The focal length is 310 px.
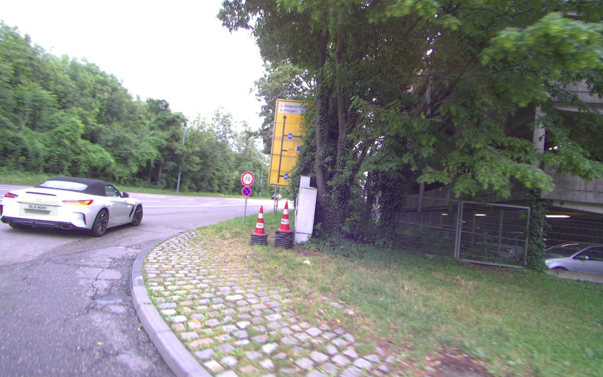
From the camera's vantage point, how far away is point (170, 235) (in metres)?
9.22

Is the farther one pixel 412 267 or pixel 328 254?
pixel 328 254

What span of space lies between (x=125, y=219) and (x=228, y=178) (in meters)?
51.9

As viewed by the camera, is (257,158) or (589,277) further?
(257,158)

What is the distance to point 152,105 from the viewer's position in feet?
115

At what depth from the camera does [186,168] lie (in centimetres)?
4057

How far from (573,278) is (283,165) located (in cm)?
1502

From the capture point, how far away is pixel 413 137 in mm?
5473

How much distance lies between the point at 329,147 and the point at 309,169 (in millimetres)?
1389

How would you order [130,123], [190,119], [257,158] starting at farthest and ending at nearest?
[257,158] > [190,119] > [130,123]

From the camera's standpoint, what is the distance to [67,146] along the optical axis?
24854 mm

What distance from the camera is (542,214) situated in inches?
366

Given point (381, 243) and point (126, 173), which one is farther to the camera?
point (126, 173)

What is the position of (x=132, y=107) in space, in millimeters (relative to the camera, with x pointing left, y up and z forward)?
(23090, 11715, 42024)

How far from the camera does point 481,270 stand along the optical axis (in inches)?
334

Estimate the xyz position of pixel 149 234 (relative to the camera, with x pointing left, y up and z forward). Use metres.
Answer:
(4.36, -1.04, 8.83)

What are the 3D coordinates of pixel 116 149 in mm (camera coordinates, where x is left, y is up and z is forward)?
(18647, 4533, 30978)

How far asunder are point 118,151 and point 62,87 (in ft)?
37.9

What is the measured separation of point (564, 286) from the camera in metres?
7.43

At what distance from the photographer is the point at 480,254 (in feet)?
35.2

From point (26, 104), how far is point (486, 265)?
110 feet

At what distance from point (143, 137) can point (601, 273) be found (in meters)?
37.8

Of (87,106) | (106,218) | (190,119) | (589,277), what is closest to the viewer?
(106,218)
